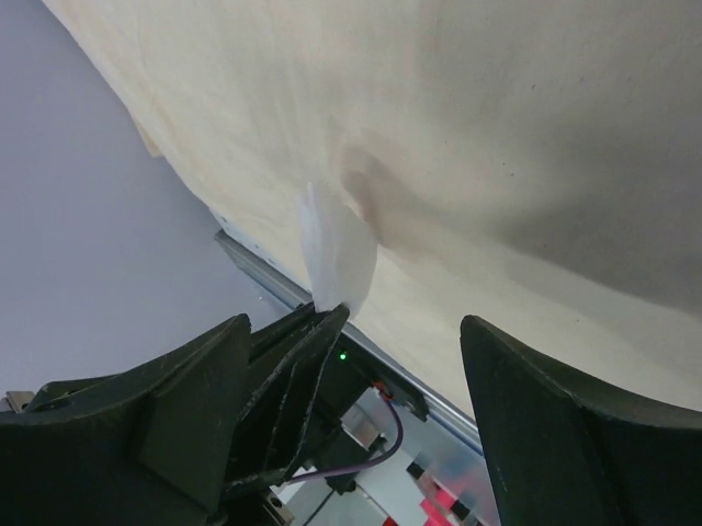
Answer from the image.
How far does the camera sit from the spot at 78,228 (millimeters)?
503 mm
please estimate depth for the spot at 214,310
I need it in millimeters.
701 mm
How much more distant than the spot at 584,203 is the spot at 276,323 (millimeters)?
76 mm
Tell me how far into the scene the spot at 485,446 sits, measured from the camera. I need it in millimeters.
119 mm
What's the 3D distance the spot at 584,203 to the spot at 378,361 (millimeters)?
365 mm
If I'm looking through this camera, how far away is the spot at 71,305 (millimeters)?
536 mm
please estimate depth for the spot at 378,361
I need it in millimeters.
462 mm
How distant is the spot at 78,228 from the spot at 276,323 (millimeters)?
433 mm
